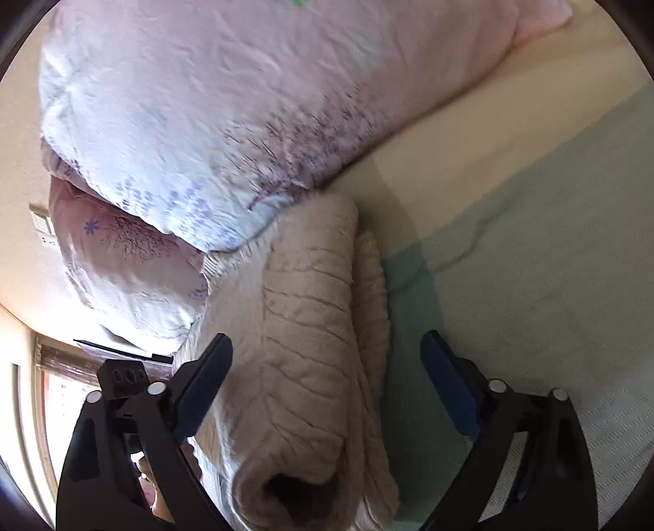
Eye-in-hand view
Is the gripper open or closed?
The gripper is open, with its two jaws spread wide apart.
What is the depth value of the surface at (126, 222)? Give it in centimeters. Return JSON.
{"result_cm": 26.9}
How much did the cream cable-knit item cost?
The photo can't tell us its price.
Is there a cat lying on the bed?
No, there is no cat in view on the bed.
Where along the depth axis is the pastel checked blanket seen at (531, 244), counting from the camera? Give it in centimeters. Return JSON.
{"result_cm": 7.5}
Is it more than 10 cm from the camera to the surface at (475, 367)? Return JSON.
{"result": false}
